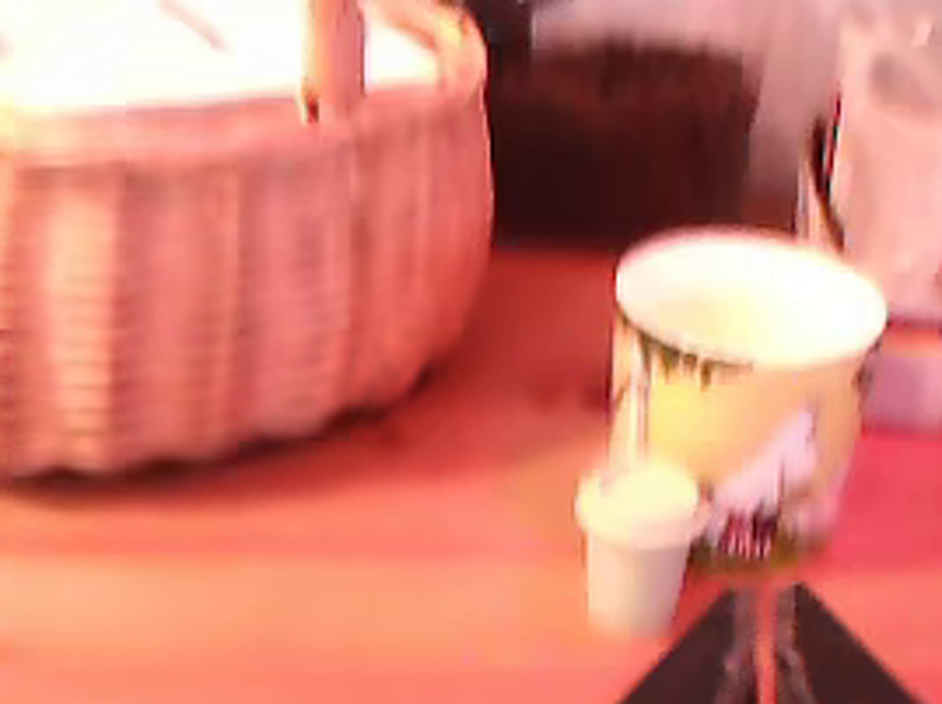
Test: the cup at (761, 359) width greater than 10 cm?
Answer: no
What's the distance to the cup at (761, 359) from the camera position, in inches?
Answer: 17.4
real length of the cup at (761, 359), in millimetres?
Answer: 108
